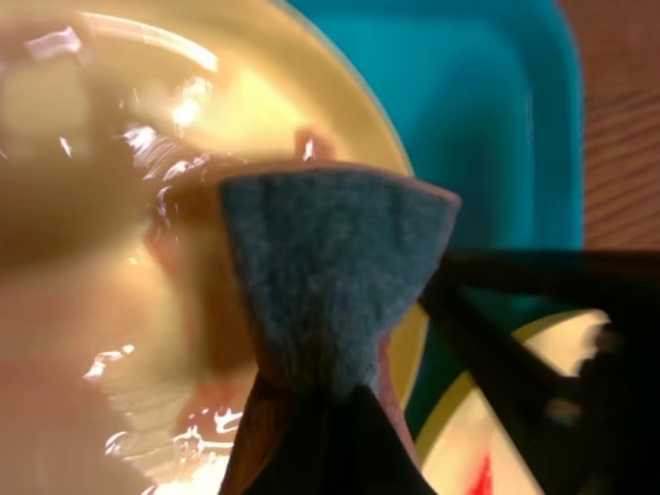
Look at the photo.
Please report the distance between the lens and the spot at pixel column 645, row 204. About 25.1 cm
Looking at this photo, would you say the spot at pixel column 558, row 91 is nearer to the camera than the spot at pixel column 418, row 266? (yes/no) No
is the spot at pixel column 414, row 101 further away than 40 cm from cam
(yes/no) No
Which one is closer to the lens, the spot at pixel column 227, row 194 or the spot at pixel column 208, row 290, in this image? The spot at pixel column 227, row 194
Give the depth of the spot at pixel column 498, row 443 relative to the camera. About 20.5 cm
